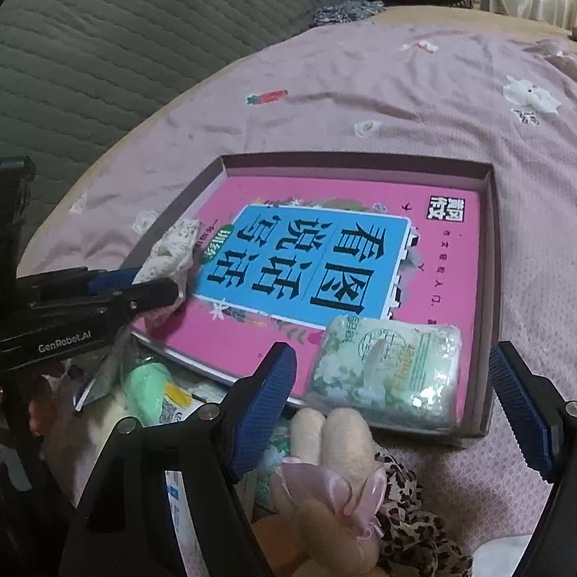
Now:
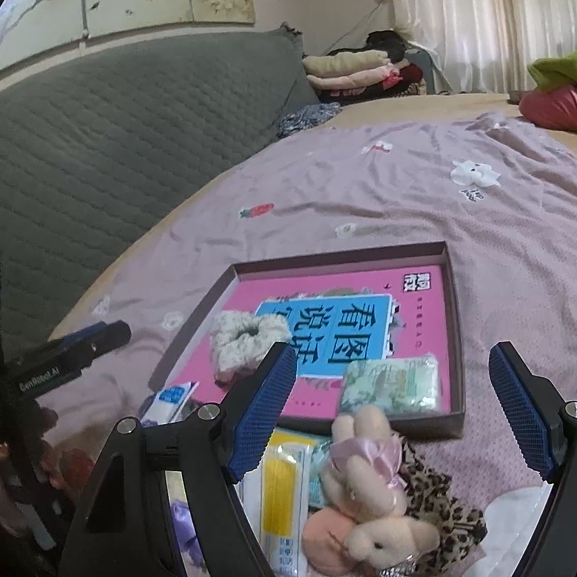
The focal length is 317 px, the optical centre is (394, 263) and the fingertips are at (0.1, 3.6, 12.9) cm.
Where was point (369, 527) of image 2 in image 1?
out of view
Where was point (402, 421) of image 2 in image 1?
[395, 431]
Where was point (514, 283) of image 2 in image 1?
[569, 241]
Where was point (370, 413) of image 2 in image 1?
[346, 425]
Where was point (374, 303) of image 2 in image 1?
[386, 227]
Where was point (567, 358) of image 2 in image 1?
out of view
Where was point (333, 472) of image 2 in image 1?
[287, 495]
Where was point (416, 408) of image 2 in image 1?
[419, 412]
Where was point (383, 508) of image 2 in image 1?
[347, 568]
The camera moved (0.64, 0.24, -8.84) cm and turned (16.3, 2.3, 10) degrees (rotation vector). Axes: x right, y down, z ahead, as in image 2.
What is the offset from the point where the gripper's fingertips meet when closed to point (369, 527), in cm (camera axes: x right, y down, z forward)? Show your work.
In image 1: out of view, so can't triangulate
Estimated depth ~ 12.0 cm
Right of the camera ~ -1.3 cm
Down from the camera ~ 13.5 cm
From the fingertips = (right, down, depth) - fingertips = (-1.3, 13.5, 12.0) - (0.1, 3.6, 12.9) = (-1.4, 9.9, -0.9) cm
Between the fingers? no
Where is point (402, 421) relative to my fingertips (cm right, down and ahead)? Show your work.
In image 1: (395, 431)
Lens distortion: significant, but it mostly cancels in the depth
Without the rotation = (395, 431) rotated by (-16.3, -2.3, -10) degrees = (426, 568)
Shift in y = 568 - 421 = 147 px
Pixels from centre = 568 - 263 = 305 px
Depth = (focal length * move down - pixels from centre * move ahead) / shift = (317 * 0.24 - 305 * (-8.84)) / 147 = (76.08 - (-2696.2)) / 147 = 2772.28 / 147 = 18.9 cm
Right of the camera ~ 0.5 cm
Down from the camera ~ 10.4 cm
From the fingertips = (right, down, depth) - fingertips = (0.5, 10.4, 18.9) - (0.1, 3.6, 12.9) = (0.4, 6.8, 6.0) cm
Between the fingers? no
